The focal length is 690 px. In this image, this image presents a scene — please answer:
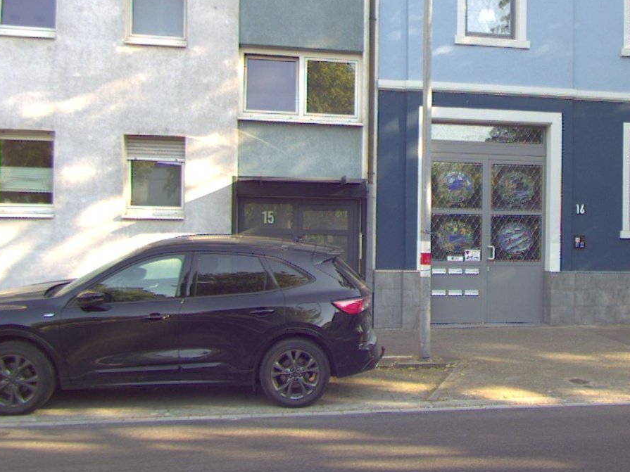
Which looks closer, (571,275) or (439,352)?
(439,352)

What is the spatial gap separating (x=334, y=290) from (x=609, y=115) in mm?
7960

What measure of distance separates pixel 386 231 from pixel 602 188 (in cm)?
420

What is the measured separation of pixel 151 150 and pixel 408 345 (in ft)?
17.8

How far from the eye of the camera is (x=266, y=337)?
293 inches

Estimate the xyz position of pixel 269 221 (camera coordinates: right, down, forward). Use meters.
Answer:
(-0.75, -0.25, 12.31)

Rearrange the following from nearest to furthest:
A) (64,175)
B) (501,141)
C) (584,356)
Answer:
(584,356) → (64,175) → (501,141)

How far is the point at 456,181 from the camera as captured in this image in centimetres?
1249

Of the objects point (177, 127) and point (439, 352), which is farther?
point (177, 127)

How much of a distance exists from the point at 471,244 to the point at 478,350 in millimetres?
3331

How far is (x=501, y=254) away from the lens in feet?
41.3

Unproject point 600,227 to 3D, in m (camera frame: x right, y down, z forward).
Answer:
(5.38, -0.16, 12.49)

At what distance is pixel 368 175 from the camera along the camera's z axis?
12063 millimetres

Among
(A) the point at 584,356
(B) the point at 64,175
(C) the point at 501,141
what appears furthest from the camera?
(C) the point at 501,141

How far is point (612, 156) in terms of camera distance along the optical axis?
492 inches

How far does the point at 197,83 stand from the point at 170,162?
138 cm

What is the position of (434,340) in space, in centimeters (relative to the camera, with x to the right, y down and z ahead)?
(178, 150, 1014)

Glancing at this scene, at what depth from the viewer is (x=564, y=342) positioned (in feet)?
33.0

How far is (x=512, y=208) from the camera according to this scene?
1251 cm

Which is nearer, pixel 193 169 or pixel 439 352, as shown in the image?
pixel 439 352

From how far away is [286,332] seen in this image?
7.22 metres

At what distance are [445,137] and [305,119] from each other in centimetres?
256

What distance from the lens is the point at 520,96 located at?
12304 mm
